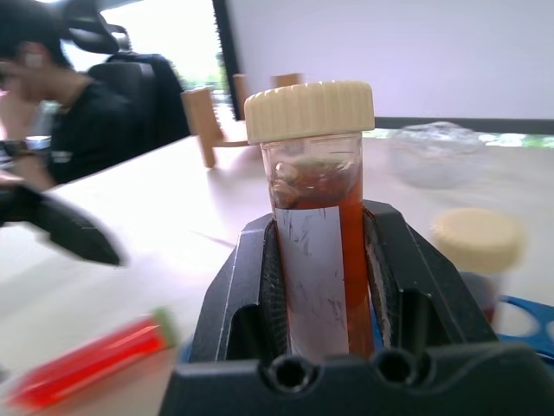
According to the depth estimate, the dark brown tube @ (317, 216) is 3.3 inches from the camera.
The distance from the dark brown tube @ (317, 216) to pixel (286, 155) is 0.6 inches.
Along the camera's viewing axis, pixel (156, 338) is 9.9 inches out.
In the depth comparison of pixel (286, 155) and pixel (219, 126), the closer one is pixel (286, 155).
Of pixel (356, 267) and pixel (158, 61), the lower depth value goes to pixel (356, 267).
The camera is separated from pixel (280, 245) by 3.6 inches.
